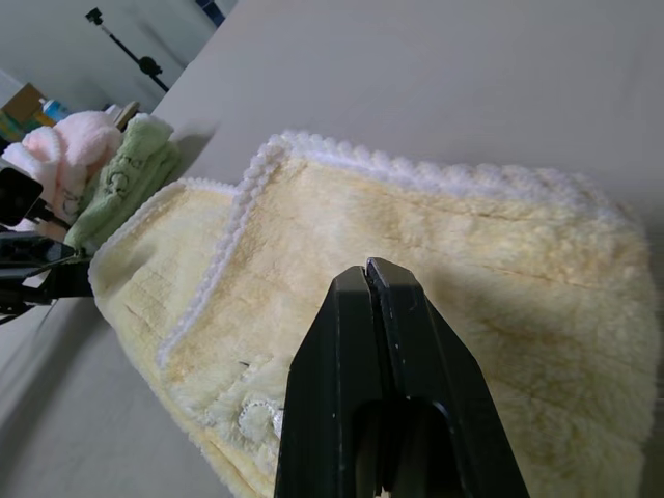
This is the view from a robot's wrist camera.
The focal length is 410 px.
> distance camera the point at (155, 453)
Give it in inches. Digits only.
7.0
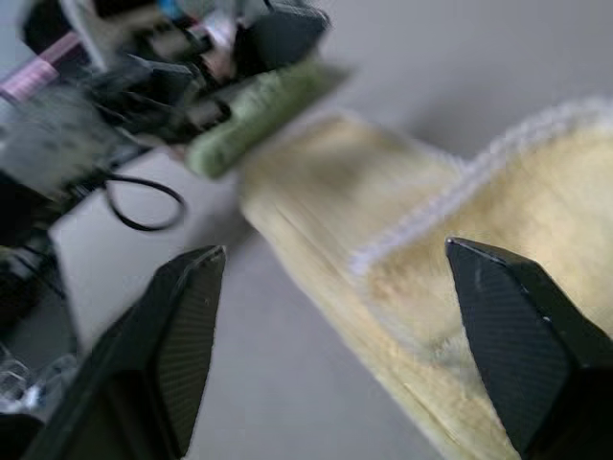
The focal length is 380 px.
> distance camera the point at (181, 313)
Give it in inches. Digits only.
2.6
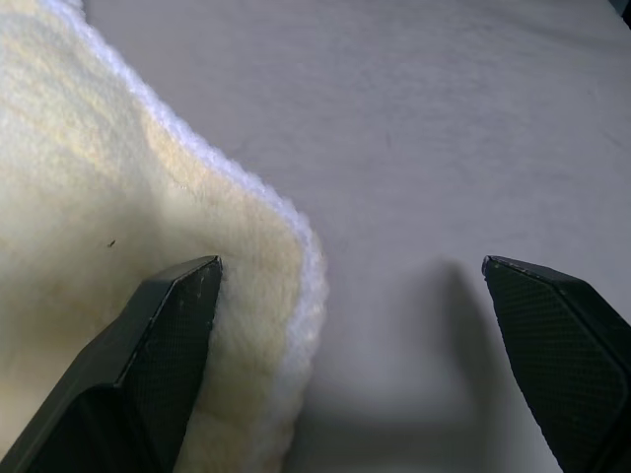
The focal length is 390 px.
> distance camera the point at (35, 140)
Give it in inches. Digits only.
4.2
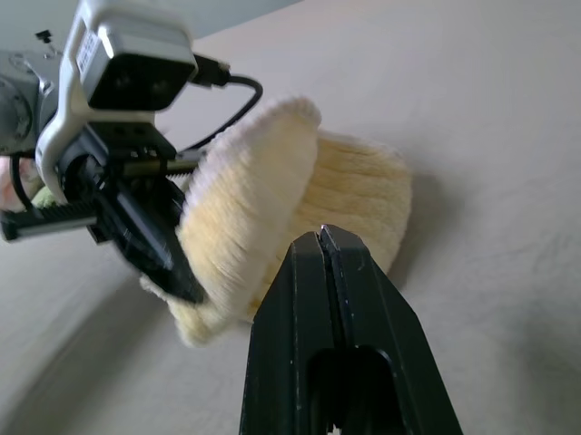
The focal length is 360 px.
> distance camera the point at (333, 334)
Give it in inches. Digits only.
2.4
